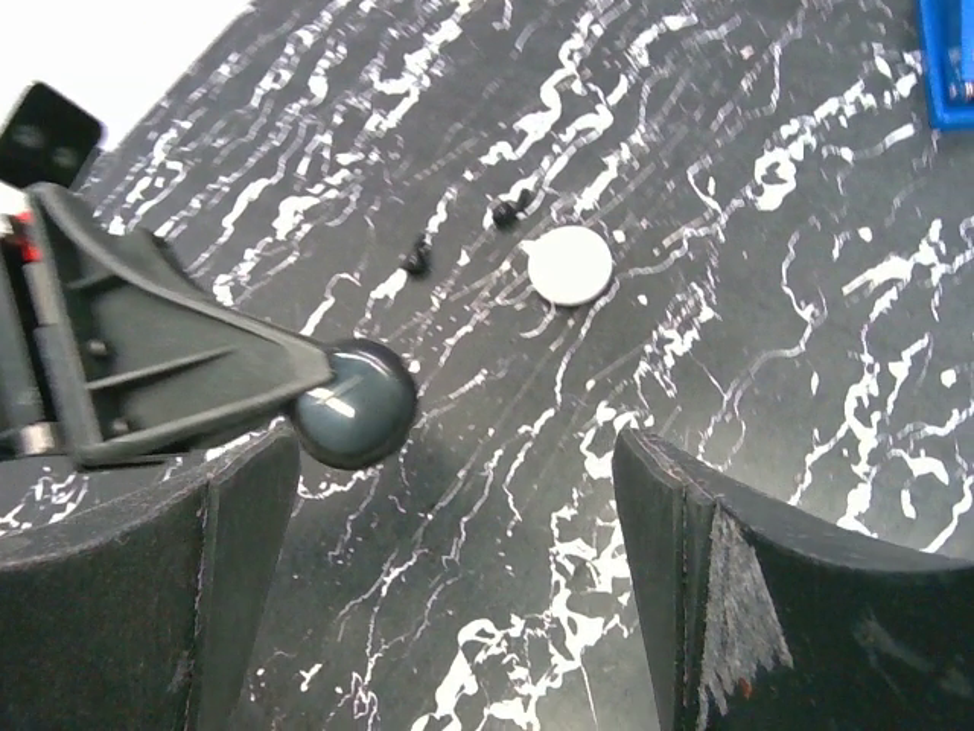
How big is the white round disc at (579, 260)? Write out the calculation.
Actual span ≈ 5.0 cm
Endpoints: (533, 284), (607, 247)
Span in the image = √((607 - 533)² + (284 - 247)²) = 83 px
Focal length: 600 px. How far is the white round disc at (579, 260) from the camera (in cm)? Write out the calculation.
Depth = focal length · actual span / span in the image = 600 · 5.0 / 83 = 36.1 cm
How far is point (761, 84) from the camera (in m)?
0.39
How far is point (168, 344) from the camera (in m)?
0.21
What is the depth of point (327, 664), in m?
0.32
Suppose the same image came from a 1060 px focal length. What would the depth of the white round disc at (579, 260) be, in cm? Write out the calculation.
Depth = focal length · actual span / span in the image = 1060 · 5.0 / 83 = 63.9 cm
